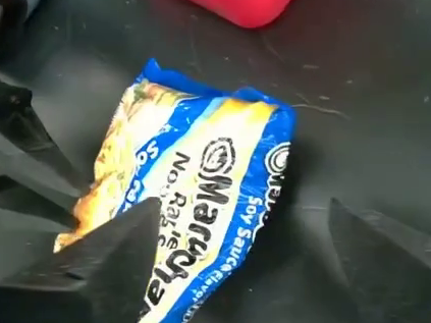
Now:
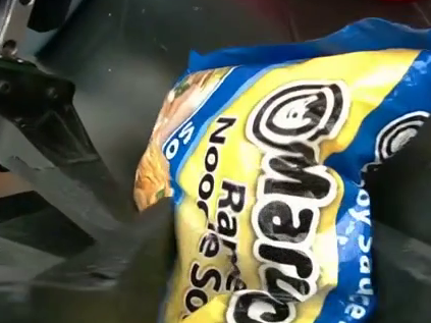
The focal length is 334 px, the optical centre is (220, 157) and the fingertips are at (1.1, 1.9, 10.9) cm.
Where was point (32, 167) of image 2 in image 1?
[7, 154]
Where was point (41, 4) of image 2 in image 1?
[1, 34]
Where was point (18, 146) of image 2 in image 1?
out of view
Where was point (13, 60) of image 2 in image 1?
out of view
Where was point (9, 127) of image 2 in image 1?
out of view
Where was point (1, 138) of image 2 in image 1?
out of view
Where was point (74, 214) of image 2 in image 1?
[40, 187]
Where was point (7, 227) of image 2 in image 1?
out of view
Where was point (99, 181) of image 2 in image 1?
[58, 162]
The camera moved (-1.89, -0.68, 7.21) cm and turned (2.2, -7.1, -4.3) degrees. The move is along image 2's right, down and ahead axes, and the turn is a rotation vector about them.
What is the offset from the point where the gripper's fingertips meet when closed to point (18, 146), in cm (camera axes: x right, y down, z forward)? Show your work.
Match in image 1: out of view, so can't triangulate
Depth: about 11.6 cm
Right of the camera = (x - centre x) * depth / focal length = (18 - 220) * 11.6 / 334 = -7.0 cm
Down from the camera = (y - centre y) * depth / focal length = (146 - 157) * 11.6 / 334 = -0.4 cm
From the fingertips = (right, down, depth) - fingertips = (-7.0, -0.4, 11.6) - (1.1, 1.9, 10.9) = (-8.1, -2.3, 0.7) cm
If I closed now, would that point be between the fingertips? no
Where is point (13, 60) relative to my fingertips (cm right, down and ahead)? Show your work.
Match in image 1: out of view, so can't triangulate
Depth: about 12.9 cm
Right of the camera = (x - centre x) * depth / focal length = (13 - 220) * 12.9 / 334 = -8.0 cm
Down from the camera = (y - centre y) * depth / focal length = (60 - 157) * 12.9 / 334 = -3.7 cm
From the fingertips = (right, down, depth) - fingertips = (-8.0, -3.7, 12.9) - (1.1, 1.9, 10.9) = (-9.1, -5.6, 2.0) cm
If I closed now, would that point be between the fingertips? no
